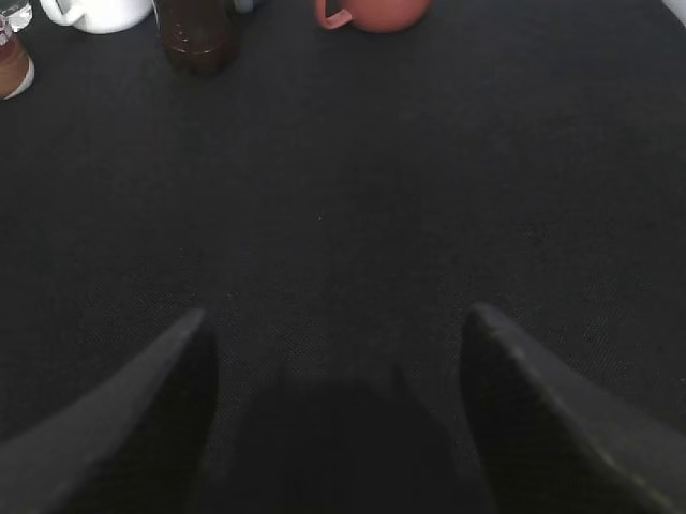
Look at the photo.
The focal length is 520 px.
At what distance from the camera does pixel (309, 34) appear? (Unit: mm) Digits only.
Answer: 384
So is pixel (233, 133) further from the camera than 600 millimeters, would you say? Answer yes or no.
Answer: no
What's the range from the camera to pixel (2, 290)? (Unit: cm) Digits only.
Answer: 27.0
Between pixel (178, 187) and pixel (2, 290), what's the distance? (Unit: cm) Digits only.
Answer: 10.2
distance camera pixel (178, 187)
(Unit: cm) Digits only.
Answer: 30.5
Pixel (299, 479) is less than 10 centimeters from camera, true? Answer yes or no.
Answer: no
